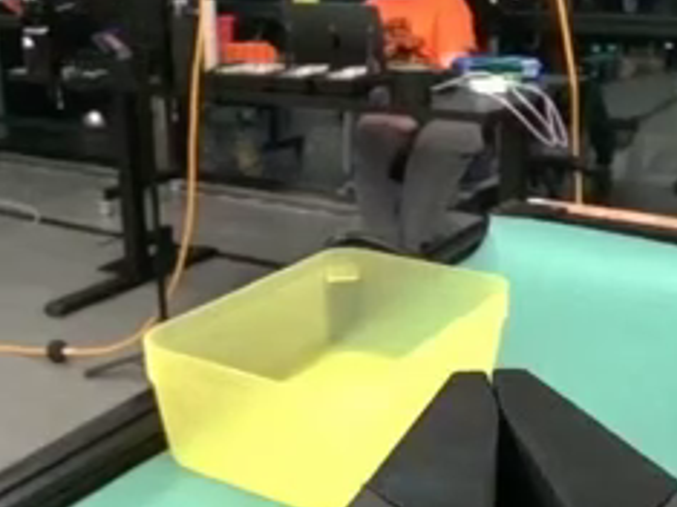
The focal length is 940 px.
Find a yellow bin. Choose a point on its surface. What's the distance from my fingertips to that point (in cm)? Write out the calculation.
Where the fingertips would meet: at (484, 409), depth ≈ 11.0 cm
Yellow bin: at (326, 367), depth ≈ 57.2 cm
Ahead = object depth - fingertip depth = 57.2 - 11.0 = 46.2 cm
Right of the fingertips ≈ -5.3 cm
Down from the fingertips ≈ 5.5 cm
Straight-line distance = sqrt(ahead^2 + right^2 + down^2) = sqrt(46.2^2 + (-5.3)^2 + 5.5^2) = 46.8 cm
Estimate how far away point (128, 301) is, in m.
2.954
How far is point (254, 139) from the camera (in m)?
3.913
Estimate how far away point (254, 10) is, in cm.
280.2
